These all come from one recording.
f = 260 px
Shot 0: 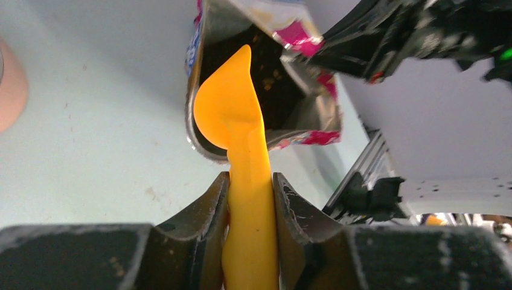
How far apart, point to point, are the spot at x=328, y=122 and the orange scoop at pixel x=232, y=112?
15.2 cm
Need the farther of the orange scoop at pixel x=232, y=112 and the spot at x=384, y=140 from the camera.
The spot at x=384, y=140
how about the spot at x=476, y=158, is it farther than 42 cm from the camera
Yes
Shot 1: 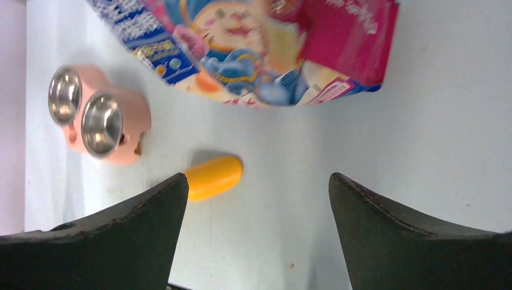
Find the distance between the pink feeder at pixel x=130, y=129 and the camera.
49.5 cm
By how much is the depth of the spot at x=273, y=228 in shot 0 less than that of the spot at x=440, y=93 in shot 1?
19.7 cm
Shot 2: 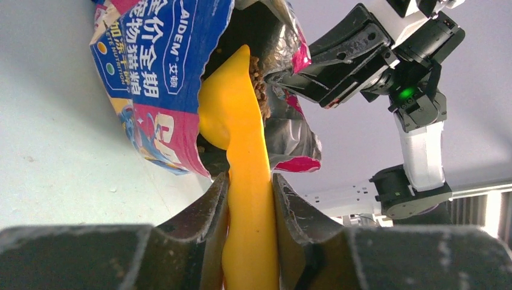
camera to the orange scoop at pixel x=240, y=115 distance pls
15.7 cm
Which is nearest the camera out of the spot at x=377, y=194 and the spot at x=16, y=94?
The spot at x=16, y=94
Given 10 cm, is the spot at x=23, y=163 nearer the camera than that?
No
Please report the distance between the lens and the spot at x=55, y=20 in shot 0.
33.2 cm
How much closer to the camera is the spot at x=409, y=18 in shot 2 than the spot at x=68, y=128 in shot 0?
7.1 cm
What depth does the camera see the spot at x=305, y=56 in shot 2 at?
23.5 cm
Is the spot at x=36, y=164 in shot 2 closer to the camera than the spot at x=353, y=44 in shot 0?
Yes
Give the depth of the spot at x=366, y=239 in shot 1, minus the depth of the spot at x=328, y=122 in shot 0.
-18.6 cm
